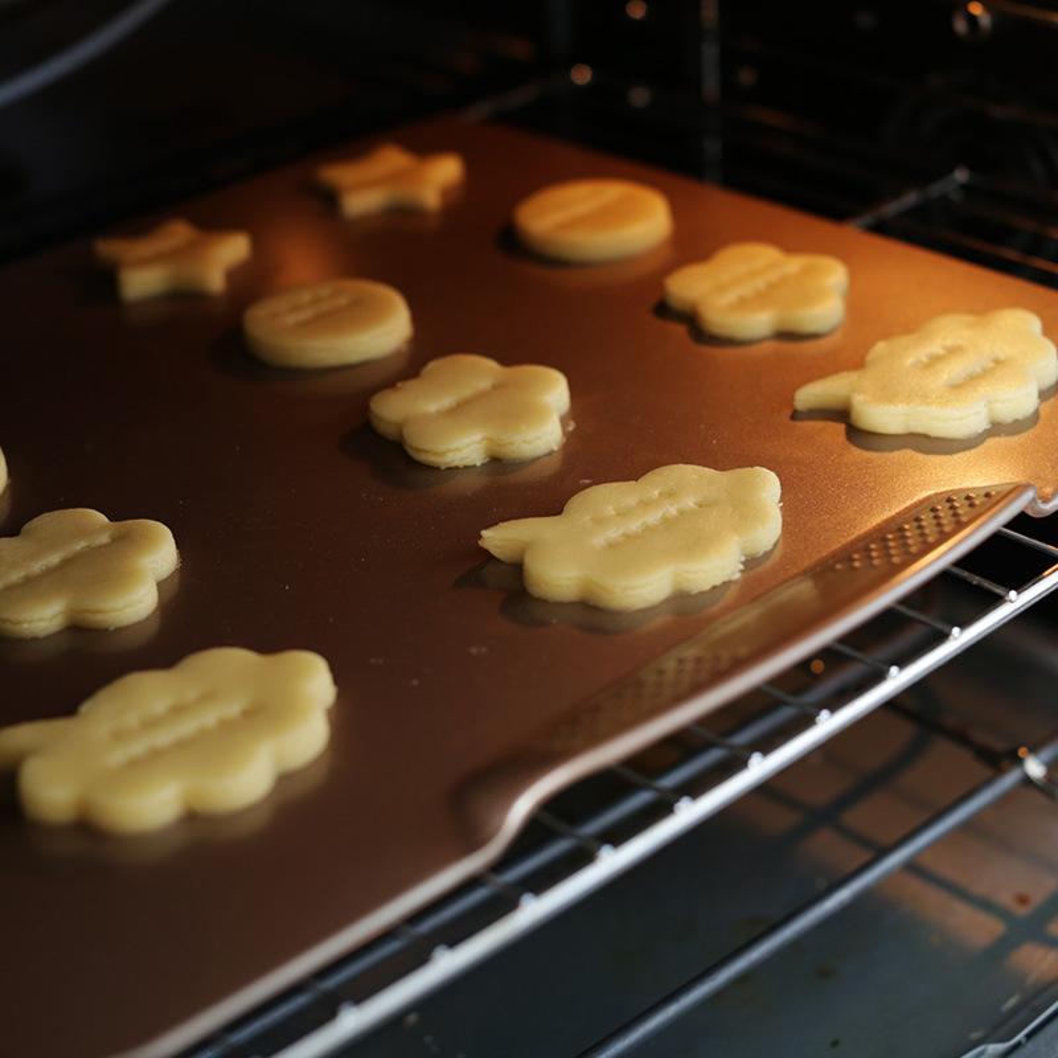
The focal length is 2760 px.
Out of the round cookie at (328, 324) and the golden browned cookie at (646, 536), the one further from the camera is the round cookie.
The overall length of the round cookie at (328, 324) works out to 4.9cm.
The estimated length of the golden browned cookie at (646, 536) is 7.1cm.
